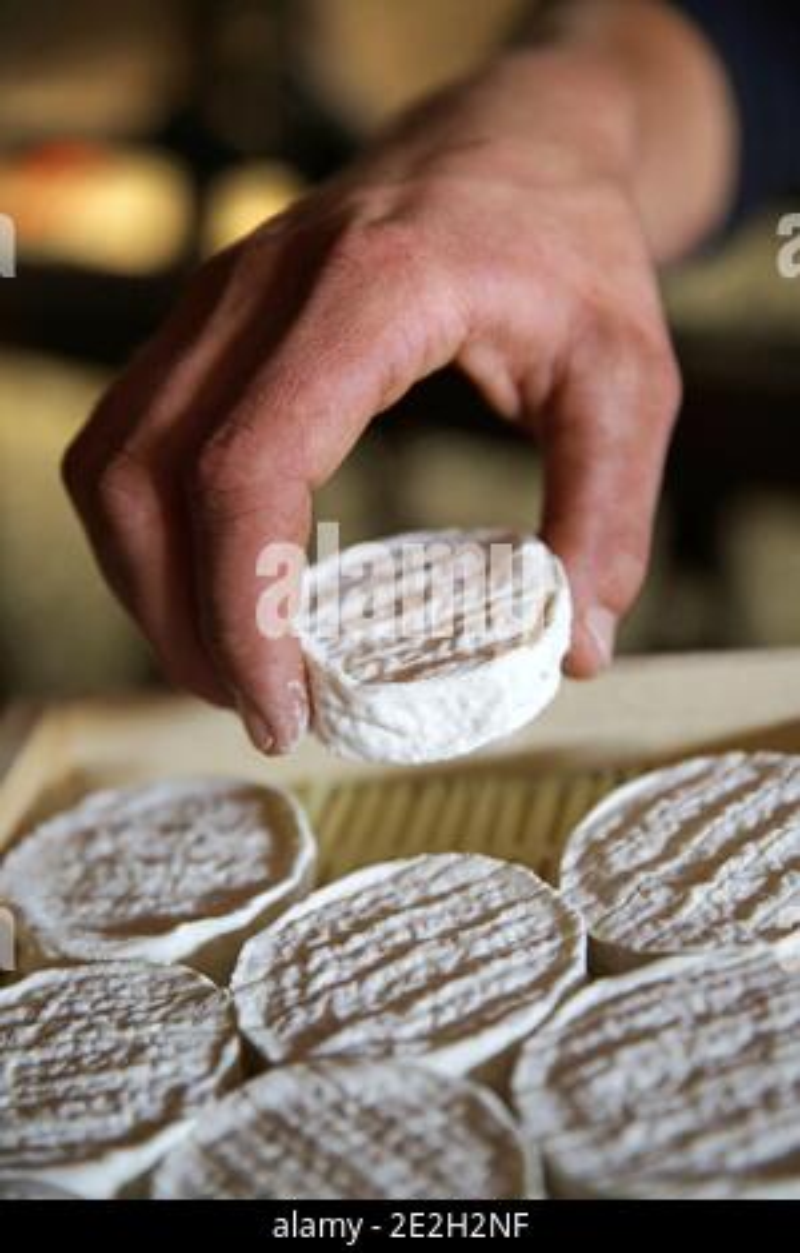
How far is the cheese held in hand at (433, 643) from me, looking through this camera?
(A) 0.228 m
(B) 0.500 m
(B) 0.500 m
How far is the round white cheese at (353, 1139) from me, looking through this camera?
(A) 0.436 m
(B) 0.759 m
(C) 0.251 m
(A) 0.436 m
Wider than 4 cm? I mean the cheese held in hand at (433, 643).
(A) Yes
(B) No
(A) Yes
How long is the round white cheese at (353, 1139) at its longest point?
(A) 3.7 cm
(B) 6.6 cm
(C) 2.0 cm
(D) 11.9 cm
(B) 6.6 cm
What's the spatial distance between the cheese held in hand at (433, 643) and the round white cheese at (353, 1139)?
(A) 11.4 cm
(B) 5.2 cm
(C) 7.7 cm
(A) 11.4 cm
